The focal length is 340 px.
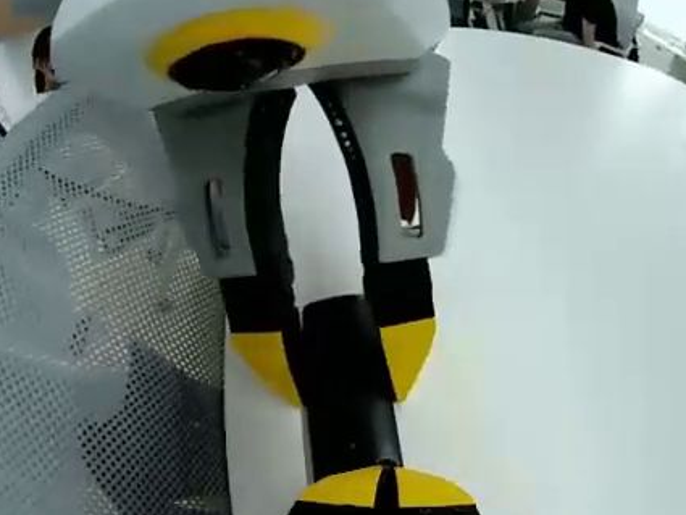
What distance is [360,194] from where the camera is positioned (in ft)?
0.37

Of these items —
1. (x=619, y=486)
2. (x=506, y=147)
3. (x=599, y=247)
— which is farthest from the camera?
(x=506, y=147)

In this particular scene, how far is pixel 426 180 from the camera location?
0.341 feet

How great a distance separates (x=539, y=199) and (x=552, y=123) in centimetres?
14.4

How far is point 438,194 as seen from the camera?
0.345 feet

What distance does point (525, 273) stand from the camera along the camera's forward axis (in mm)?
185

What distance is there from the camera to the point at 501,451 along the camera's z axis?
0.417 feet

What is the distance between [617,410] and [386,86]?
7.40 inches

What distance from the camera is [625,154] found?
25.7cm

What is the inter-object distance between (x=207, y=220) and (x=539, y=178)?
9.60 inches

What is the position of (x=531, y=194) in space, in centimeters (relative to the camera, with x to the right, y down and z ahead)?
(14.0, -5.2, 22.7)

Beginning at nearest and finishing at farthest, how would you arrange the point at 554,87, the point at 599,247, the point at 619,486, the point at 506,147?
1. the point at 619,486
2. the point at 599,247
3. the point at 506,147
4. the point at 554,87

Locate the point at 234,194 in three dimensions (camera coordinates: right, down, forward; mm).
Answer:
(-37, -22, 111)

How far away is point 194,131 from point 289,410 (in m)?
0.13

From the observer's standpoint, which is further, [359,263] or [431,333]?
[359,263]

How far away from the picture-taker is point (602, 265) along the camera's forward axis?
0.591 feet

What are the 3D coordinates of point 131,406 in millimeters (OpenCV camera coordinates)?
(-117, 74, 145)

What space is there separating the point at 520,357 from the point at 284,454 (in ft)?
0.42

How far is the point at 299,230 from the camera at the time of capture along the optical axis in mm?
229

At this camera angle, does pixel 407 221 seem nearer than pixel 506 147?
Yes

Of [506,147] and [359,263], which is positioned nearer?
[359,263]

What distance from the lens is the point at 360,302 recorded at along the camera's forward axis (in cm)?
17.7

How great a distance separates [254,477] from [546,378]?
0.16 metres
